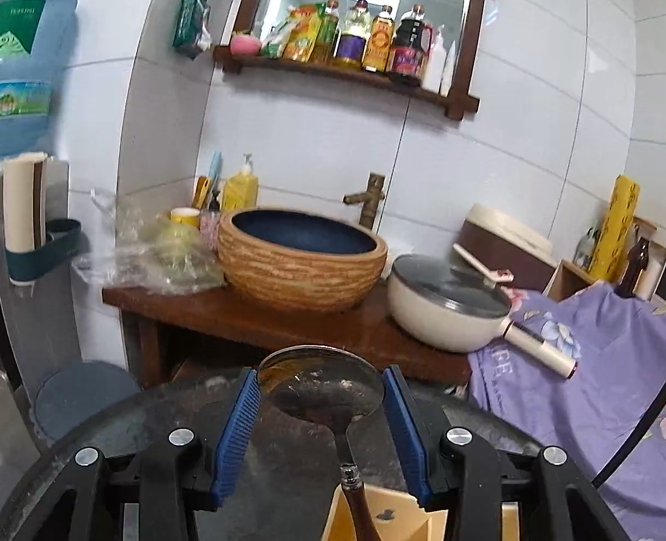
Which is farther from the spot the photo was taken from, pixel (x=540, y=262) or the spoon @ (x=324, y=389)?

I'd go with pixel (x=540, y=262).

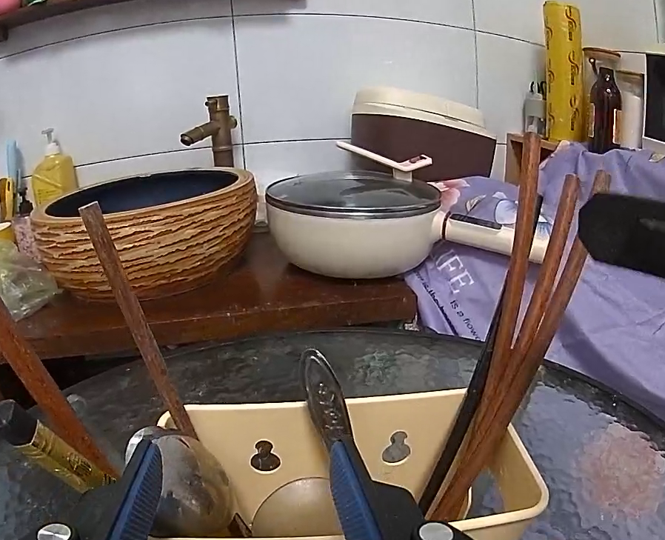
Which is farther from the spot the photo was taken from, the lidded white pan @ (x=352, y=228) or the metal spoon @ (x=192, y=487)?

I'd go with the lidded white pan.

